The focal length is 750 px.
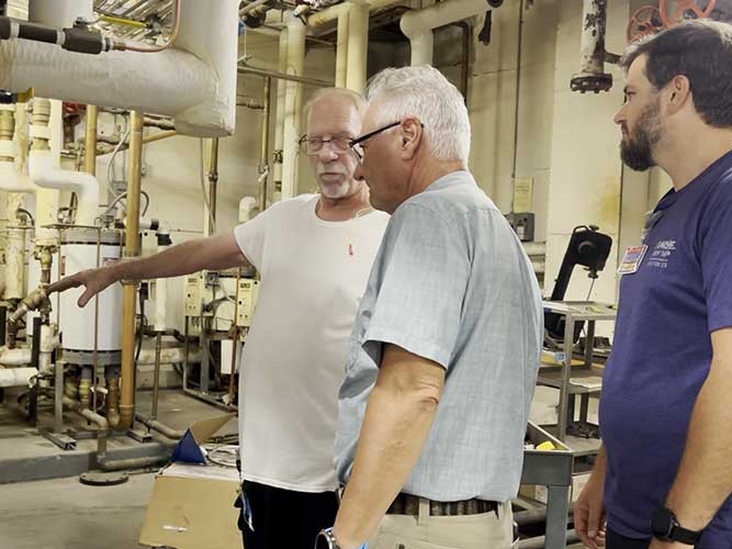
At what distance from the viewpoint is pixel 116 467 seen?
3.85 metres

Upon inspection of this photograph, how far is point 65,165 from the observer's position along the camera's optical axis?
5777mm

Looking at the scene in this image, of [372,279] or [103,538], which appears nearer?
[372,279]

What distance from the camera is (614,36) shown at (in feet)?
12.2

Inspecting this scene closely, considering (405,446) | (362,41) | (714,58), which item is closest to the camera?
(405,446)

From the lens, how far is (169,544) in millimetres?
2556

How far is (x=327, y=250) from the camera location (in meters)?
1.65

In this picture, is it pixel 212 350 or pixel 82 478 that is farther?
pixel 212 350

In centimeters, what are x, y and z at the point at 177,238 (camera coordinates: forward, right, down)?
(616, -157, -30)

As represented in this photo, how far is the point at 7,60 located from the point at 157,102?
386mm

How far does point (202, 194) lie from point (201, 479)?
13.3ft

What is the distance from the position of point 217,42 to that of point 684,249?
145 cm

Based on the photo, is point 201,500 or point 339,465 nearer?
point 339,465

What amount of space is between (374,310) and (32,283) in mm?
4584

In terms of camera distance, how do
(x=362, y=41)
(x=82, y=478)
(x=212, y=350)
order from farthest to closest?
(x=212, y=350), (x=362, y=41), (x=82, y=478)

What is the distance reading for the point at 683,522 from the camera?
1066mm

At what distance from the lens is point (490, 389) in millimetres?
1080

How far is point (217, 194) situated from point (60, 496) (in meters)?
3.26

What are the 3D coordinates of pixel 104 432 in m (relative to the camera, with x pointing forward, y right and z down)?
(3.93, -1.38, 0.83)

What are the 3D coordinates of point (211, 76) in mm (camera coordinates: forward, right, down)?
(2099, -437, -559)

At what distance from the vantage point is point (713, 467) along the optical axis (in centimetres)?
104

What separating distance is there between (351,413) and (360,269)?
550mm

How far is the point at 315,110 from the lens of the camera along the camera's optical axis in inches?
66.7
